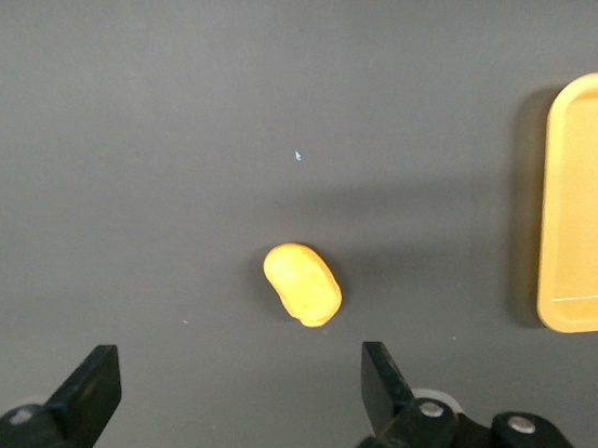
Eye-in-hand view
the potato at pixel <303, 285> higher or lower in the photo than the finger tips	Higher.
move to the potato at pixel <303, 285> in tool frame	Right: 4 centimetres, down: 3 centimetres, forward: 24 centimetres.
